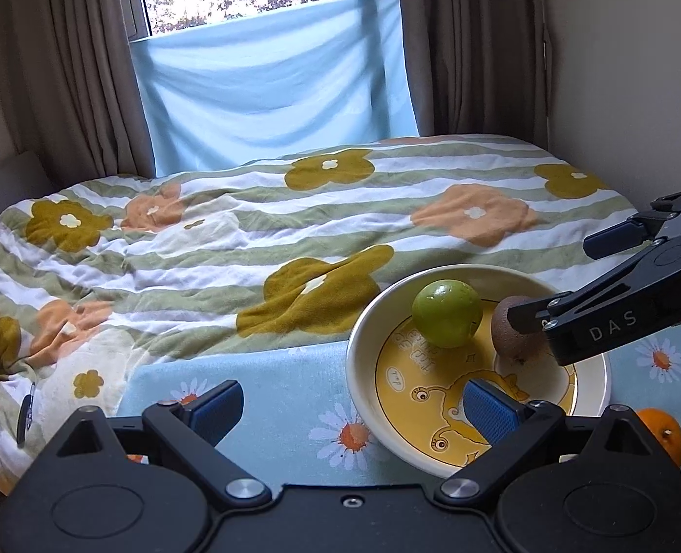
In camera coordinates, the tabletop at pixel 280,392 has a depth of 28.3 cm.
Of the point at 365,129 and the point at 303,55, the one sitting further away is the point at 365,129.
The distance from the camera to the point at 413,446 is 22.0 cm.
The depth of the point at 327,19 exceeds that of the point at 181,456 by 111.1 cm.
Between the point at 104,118 and the point at 579,465, the one that lies farther from the camera is the point at 104,118.
